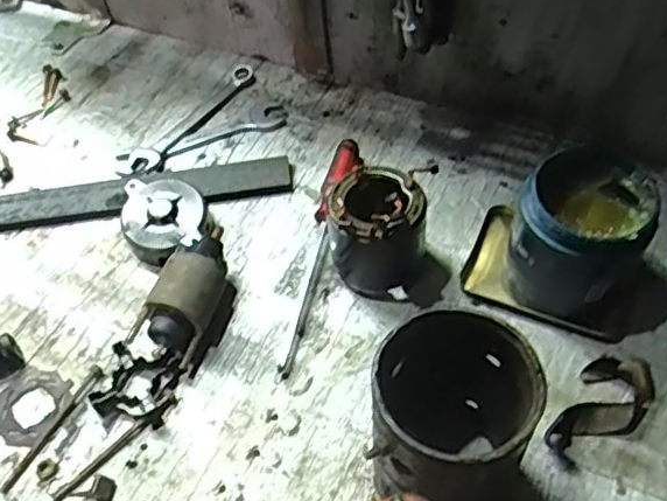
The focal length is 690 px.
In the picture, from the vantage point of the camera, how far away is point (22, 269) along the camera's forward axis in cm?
59.8

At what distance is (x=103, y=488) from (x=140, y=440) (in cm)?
3.9

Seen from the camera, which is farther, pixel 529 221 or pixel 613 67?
pixel 613 67

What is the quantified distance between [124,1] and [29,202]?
29.3 cm

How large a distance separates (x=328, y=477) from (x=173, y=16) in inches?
21.51

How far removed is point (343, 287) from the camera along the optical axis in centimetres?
56.3

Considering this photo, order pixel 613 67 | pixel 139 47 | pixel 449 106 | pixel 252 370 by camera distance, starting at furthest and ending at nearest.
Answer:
1. pixel 139 47
2. pixel 449 106
3. pixel 613 67
4. pixel 252 370

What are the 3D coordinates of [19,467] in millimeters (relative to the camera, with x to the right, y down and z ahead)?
(-222, 153, 487)

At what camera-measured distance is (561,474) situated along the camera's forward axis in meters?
0.46

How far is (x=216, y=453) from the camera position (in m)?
0.48

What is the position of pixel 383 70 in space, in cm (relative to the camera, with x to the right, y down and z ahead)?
(4.9, -17.9, 69.0)

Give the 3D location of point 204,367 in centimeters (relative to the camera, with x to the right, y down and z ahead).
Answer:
(-9.8, 8.9, 52.7)

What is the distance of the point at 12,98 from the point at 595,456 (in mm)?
662

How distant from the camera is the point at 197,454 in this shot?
0.48 meters

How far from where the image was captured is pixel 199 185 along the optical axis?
0.64 m

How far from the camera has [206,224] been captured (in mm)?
586

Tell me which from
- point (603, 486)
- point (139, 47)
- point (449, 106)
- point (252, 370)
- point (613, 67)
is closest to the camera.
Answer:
point (603, 486)

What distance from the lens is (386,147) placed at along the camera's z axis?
65.9cm

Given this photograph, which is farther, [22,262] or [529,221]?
[22,262]

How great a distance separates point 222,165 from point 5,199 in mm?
200

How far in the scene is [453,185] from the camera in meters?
0.62

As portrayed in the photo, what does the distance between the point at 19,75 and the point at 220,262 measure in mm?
403

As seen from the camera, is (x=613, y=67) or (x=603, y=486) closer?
(x=603, y=486)
